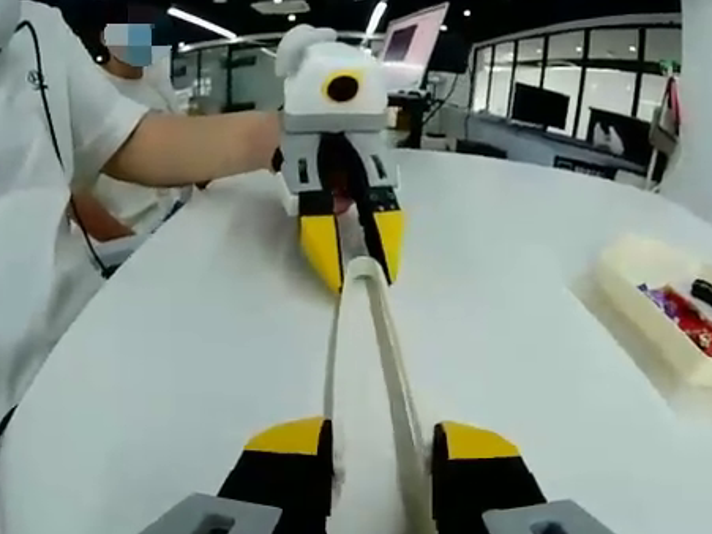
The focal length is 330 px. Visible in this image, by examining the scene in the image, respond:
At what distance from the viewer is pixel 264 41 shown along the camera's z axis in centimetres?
444.9

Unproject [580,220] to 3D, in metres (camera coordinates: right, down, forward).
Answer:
(0.295, -0.063, 0.368)

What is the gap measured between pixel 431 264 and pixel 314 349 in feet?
0.39

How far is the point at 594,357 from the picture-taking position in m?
0.15

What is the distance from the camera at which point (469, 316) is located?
18.7 centimetres

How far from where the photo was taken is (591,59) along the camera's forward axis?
2.78 metres

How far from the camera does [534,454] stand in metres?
0.10

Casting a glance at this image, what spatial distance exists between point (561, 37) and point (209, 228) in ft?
16.87

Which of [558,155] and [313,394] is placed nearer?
[313,394]

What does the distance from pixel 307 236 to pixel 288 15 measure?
19.125ft

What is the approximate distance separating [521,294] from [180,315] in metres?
0.22

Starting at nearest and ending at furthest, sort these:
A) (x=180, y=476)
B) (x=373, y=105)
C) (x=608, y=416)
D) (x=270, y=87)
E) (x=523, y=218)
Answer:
(x=180, y=476), (x=608, y=416), (x=373, y=105), (x=523, y=218), (x=270, y=87)

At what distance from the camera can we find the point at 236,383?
0.14 m

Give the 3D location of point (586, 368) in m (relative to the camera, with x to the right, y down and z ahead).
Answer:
(0.125, 0.056, 0.145)

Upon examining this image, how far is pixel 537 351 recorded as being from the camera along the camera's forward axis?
159 millimetres

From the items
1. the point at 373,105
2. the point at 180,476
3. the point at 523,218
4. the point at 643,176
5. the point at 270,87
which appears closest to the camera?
the point at 180,476

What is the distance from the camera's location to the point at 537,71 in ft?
12.40

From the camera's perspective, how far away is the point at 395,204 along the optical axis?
0.699 feet

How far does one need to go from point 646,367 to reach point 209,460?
0.769ft

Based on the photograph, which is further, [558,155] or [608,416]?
[558,155]

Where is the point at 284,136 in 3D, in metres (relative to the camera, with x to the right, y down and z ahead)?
(-0.054, -0.097, 0.234)

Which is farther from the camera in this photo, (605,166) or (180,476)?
(605,166)

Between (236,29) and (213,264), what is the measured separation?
5.99 m
